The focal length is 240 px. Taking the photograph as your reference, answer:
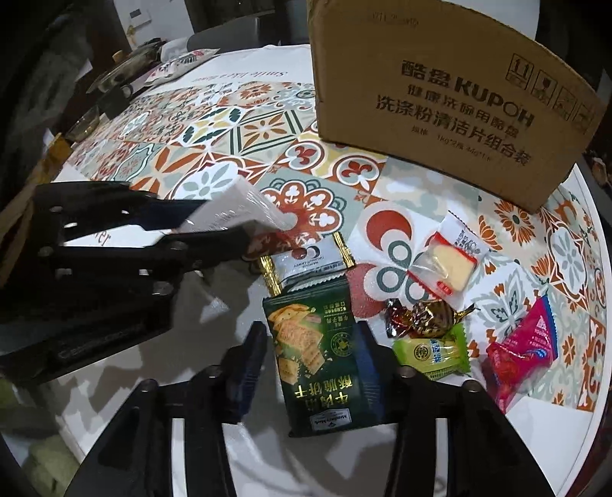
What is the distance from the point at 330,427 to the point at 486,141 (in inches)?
8.67

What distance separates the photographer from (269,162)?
0.20 m

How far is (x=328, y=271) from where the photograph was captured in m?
0.14

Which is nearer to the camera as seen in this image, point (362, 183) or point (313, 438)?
point (313, 438)

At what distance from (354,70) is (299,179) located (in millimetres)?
102

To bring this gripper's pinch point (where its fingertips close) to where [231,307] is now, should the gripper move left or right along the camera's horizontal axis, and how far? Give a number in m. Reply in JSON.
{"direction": "left", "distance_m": 0.052}

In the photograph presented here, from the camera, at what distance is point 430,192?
171 mm

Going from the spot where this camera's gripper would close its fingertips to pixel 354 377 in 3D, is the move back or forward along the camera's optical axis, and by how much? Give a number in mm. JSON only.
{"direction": "back", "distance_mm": 22}

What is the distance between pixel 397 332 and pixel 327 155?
0.16 meters

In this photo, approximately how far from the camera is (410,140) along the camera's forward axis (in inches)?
6.46

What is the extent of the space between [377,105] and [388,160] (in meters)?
0.06

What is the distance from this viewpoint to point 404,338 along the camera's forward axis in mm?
122

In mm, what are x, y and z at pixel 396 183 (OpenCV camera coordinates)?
(72, -66, 177)

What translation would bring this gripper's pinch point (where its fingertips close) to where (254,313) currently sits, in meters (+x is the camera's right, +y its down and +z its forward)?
(-0.035, -0.005, 0.014)

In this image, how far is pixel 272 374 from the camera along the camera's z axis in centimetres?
12.7

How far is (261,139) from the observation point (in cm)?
21.9

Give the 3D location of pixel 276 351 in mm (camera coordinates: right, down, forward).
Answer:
(-18, 48, 120)

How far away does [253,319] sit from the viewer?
0.14m

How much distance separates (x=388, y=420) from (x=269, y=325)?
82 mm

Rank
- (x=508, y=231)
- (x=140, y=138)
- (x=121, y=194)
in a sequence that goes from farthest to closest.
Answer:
1. (x=140, y=138)
2. (x=508, y=231)
3. (x=121, y=194)

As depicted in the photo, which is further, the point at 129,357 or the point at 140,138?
the point at 140,138

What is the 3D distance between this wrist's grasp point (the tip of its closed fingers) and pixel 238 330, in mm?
47

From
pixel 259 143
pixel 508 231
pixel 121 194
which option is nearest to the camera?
pixel 121 194

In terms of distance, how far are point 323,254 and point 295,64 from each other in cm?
43.1

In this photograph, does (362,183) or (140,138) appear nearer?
(362,183)

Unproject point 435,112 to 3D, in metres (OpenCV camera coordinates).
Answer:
(0.093, -0.111, 0.129)

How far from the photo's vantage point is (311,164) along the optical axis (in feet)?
0.64
